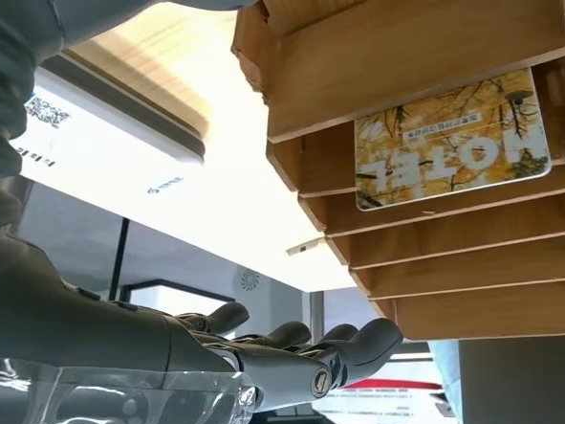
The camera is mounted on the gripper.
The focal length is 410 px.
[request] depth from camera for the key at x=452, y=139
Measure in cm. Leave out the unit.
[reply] 12.2
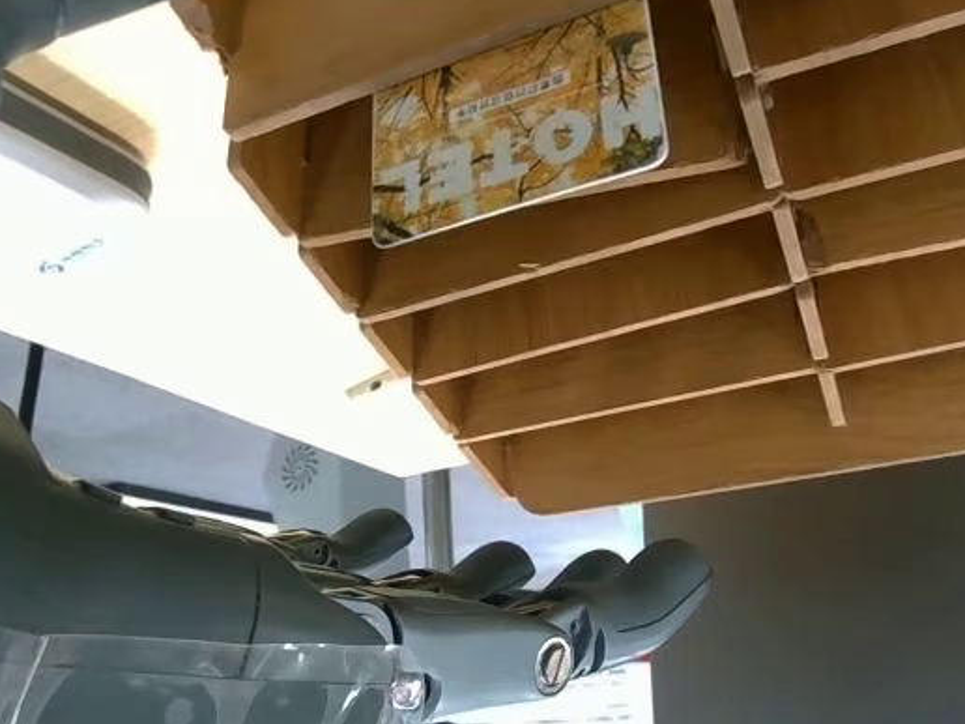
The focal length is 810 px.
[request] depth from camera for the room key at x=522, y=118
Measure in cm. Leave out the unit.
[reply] 13.9
